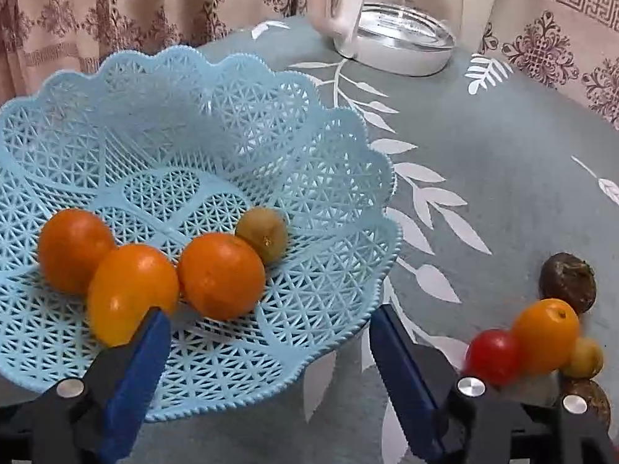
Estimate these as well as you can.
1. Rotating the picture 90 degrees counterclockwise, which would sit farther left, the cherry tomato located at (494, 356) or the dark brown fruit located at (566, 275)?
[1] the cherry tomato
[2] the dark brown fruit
2
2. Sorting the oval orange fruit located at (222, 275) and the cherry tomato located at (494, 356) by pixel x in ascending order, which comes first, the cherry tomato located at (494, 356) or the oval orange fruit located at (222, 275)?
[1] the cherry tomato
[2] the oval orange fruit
2
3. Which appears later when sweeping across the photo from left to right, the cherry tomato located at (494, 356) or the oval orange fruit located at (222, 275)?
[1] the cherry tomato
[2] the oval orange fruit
1
